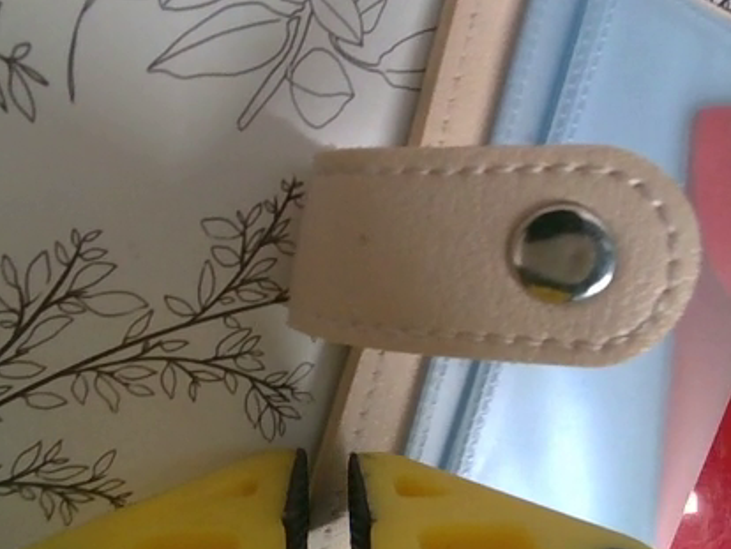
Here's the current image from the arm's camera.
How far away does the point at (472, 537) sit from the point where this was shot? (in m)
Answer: The depth is 0.074 meters.
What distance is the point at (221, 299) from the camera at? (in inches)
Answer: Depth: 3.4 inches.
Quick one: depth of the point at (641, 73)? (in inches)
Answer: That's 4.1 inches.
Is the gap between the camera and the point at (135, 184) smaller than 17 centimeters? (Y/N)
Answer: Y
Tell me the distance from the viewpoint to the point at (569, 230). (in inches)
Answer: That's 2.4 inches.
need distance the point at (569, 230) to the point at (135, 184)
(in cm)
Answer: ~4.8 centimeters
